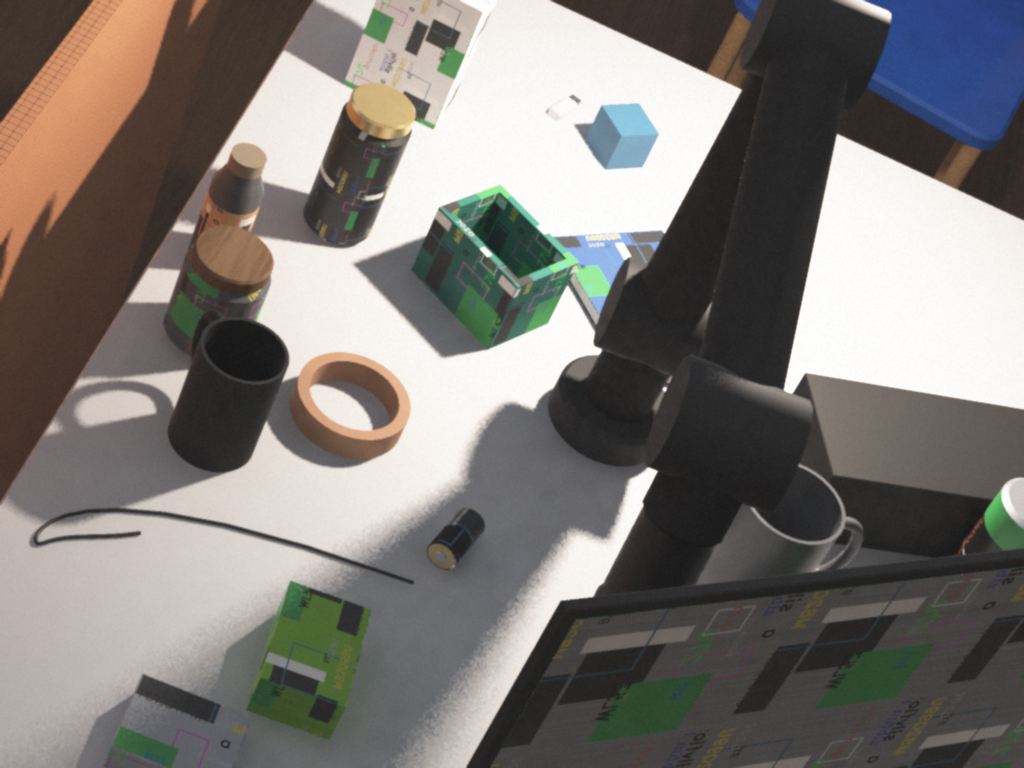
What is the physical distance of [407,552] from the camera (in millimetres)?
1935

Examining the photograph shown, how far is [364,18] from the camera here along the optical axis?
2397 mm

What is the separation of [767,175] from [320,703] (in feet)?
1.603

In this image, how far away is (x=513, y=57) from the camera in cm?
243.7

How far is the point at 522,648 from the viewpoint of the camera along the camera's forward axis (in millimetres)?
1907

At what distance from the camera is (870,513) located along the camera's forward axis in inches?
82.10

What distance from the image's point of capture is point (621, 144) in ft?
7.684

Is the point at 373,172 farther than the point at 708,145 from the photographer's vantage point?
No

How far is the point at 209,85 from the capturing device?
12.347ft

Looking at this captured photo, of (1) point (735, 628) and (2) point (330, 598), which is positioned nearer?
(1) point (735, 628)

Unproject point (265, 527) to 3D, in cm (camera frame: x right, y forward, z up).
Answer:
(-19.0, 190.2, -11.1)

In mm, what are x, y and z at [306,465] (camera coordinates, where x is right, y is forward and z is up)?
(-163, 1962, -65)

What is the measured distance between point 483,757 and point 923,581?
10.84 inches

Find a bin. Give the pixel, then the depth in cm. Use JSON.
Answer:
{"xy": [494, 266], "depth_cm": 209.0}

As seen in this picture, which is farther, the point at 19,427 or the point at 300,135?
the point at 19,427

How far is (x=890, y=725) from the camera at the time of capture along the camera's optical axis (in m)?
1.569

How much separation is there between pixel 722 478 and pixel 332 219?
643 mm

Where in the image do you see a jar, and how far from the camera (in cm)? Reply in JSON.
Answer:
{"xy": [218, 281], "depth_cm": 194.0}

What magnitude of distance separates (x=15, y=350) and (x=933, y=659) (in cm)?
112.3
